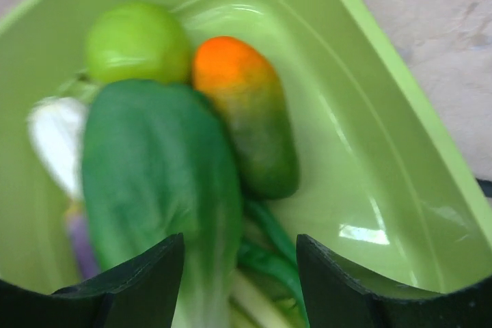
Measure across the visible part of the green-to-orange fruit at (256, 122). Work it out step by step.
Actual size ≈ 12.1 cm
Edges: (214, 37), (292, 193)
Size in pixels = sqrt((292 - 214)^2 + (193 - 37)^2) = 174 px
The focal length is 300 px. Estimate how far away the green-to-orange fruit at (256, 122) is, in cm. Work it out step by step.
Distance from the camera = focal length * actual size / size in pixels = 300 * 12.1 / 174 = 20.9 cm
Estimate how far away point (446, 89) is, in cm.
21.8
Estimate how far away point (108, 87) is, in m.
0.160
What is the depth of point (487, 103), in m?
0.212
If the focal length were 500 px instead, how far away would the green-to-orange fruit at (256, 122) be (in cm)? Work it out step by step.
Distance from the camera = focal length * actual size / size in pixels = 500 * 12.1 / 174 = 34.8 cm
